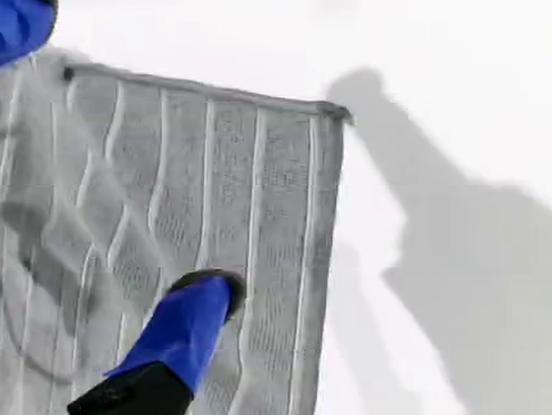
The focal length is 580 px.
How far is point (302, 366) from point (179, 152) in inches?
3.96

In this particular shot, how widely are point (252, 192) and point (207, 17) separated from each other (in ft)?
0.230

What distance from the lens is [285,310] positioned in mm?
227

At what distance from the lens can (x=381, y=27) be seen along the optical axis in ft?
0.613

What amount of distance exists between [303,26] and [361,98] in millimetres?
34

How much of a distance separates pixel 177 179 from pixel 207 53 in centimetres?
5.3

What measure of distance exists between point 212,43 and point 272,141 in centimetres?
4.8

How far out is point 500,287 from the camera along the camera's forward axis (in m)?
0.176

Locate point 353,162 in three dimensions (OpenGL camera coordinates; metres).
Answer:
(0.027, 0.015, -0.200)

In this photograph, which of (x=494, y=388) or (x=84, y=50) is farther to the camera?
(x=84, y=50)

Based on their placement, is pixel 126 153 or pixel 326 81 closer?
pixel 326 81

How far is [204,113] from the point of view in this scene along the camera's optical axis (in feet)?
0.761

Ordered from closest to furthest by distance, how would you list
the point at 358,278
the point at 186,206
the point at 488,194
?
1. the point at 488,194
2. the point at 358,278
3. the point at 186,206

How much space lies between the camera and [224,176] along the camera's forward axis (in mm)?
231

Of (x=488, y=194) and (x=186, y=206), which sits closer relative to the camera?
(x=488, y=194)

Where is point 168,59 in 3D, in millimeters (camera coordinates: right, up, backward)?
(-45, 61, -243)

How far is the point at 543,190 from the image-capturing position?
0.165 m

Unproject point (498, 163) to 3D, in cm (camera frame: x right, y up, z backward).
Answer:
(6.5, 1.3, -17.2)

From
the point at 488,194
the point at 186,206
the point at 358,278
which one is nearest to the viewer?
the point at 488,194

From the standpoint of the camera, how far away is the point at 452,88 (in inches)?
6.96

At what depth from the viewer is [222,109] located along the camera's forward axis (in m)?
0.227

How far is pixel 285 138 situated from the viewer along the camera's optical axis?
0.696ft

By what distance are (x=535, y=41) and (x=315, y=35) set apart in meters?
0.071
